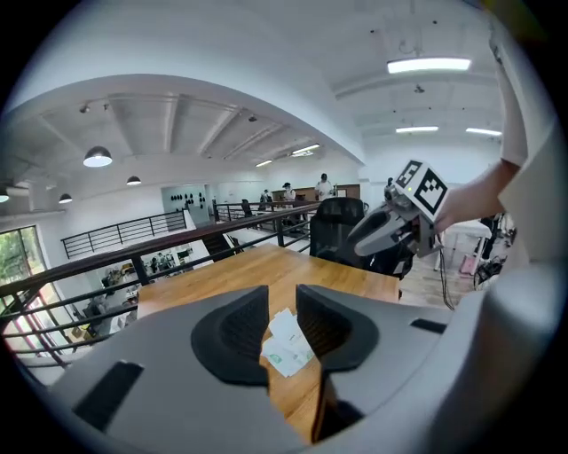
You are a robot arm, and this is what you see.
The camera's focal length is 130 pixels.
1. Which object lies further away from the lens, point [242, 112] or point [303, 141]?
Point [303, 141].
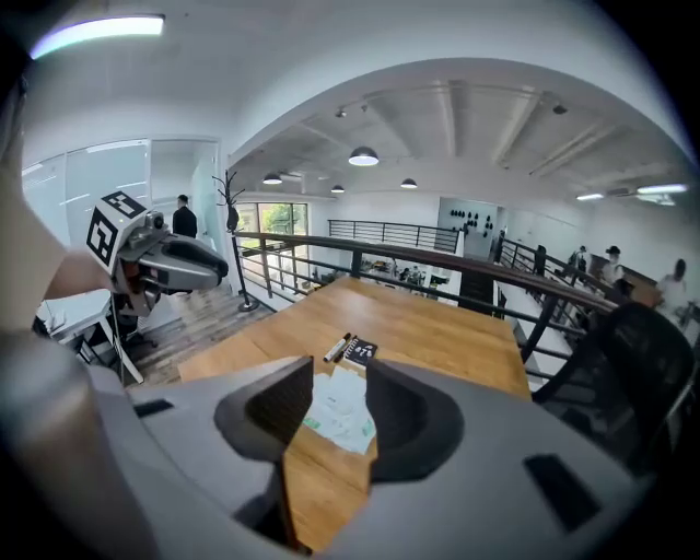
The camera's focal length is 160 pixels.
2. Which object lies further away from the lens, point [483, 287] or point [195, 251]?
Point [483, 287].
